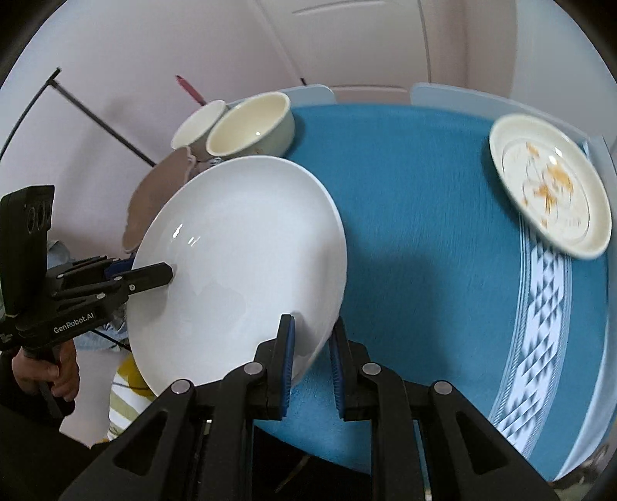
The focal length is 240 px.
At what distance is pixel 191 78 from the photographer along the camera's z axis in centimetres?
64.3

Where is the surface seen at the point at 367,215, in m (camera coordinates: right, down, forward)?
(0.054, -0.044, 0.214)

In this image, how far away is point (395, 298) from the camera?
0.19 meters

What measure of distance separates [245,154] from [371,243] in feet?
0.54

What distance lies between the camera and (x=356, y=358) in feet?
0.28

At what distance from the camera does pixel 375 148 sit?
0.23m

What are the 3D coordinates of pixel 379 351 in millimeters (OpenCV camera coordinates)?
(58, 74, 182)

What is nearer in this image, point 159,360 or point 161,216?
point 159,360

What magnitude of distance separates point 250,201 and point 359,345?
11.6 centimetres

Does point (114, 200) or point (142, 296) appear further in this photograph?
point (114, 200)

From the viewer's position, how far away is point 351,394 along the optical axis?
0.223ft

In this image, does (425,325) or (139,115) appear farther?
(139,115)

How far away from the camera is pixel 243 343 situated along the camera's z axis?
5.57 inches

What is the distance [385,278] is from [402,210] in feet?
0.22

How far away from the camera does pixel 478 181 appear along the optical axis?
17.8 cm

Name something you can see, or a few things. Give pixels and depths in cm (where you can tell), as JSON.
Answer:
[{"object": "white patterned band", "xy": [539, 308]}, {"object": "blue cloth", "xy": [424, 216], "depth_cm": 19.3}]

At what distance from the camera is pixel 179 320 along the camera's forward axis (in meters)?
0.16

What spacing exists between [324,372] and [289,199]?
144mm
